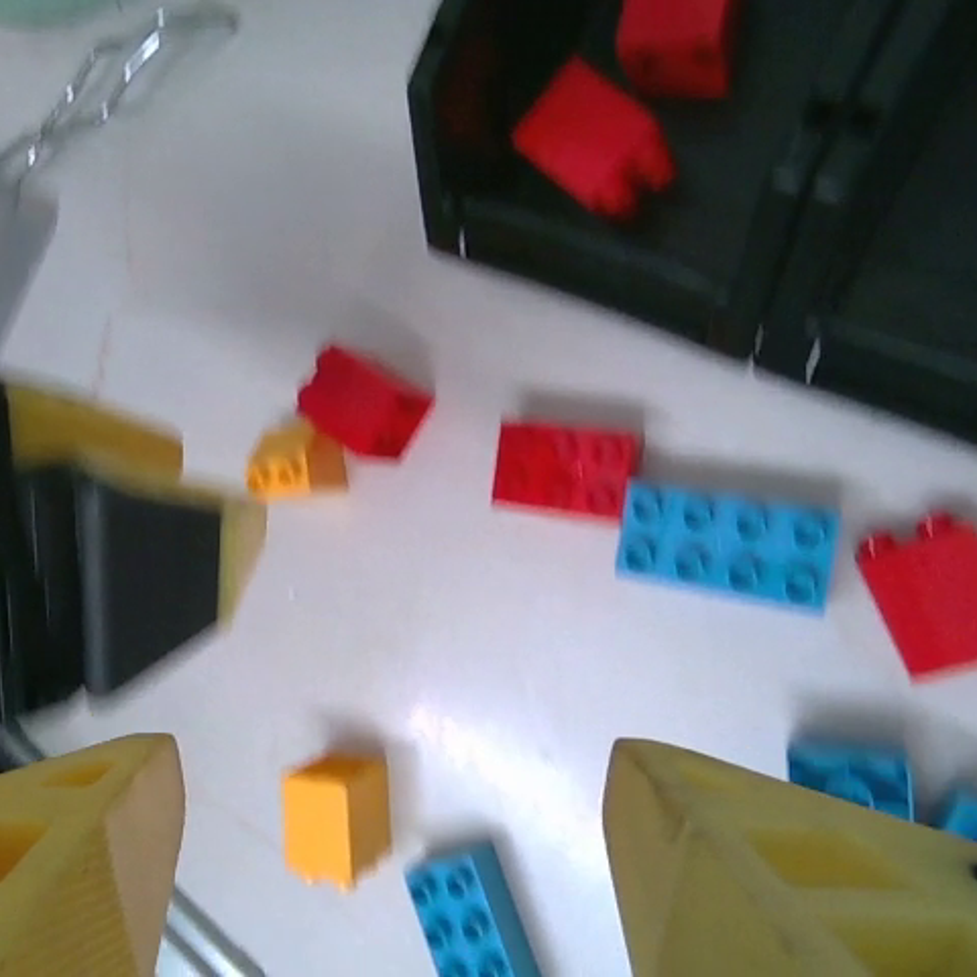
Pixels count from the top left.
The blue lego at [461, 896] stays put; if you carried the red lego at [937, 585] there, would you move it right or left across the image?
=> left
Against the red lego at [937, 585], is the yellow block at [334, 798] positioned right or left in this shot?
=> left
